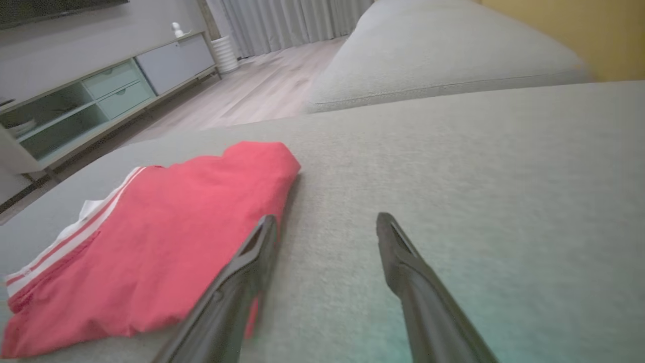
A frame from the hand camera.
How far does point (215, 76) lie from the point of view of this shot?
Somewhere near 2.95 m.
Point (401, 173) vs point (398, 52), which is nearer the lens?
Point (401, 173), it seems.
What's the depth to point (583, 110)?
Looks like 0.22 m.
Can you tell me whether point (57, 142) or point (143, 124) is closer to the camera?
Point (57, 142), it seems.
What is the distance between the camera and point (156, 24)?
Its depth is about 2.27 m.
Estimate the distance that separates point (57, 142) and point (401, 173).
Straight line: 2.22 m.
